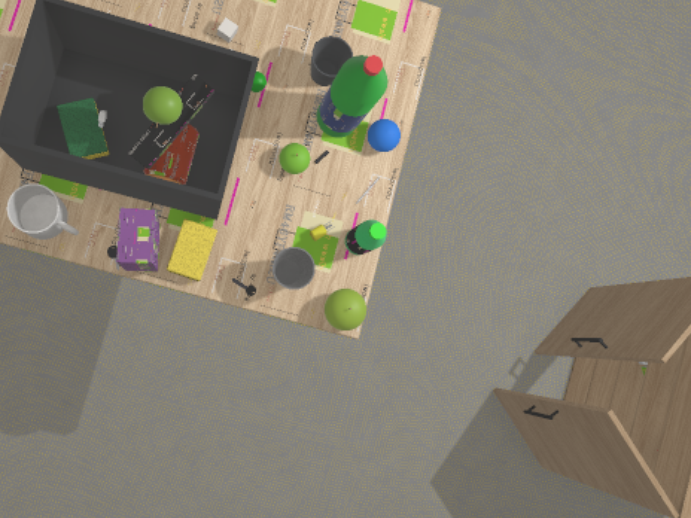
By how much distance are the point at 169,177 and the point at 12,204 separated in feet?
0.922

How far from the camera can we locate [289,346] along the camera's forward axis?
2330 millimetres

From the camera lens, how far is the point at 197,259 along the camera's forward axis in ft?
4.673

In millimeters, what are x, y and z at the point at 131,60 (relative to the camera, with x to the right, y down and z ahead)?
(-409, -380, 1424)

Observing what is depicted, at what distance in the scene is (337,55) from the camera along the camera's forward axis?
151.5 cm

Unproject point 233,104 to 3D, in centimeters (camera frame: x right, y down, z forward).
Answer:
(-22.5, -30.8, 149.9)

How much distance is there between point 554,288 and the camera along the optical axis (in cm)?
252.7

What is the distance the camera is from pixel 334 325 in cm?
145.2

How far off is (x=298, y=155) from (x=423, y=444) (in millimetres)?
1259

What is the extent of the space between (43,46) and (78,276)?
104.2 centimetres

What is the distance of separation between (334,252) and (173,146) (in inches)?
14.89

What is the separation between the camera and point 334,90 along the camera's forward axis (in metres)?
1.350

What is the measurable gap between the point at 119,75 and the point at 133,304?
0.951 meters

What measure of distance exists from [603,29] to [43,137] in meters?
2.006

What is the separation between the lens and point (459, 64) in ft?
8.310

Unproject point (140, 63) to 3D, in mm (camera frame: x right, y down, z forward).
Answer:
(-393, -376, 1429)

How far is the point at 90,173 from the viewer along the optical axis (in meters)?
1.290

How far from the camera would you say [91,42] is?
1377 millimetres
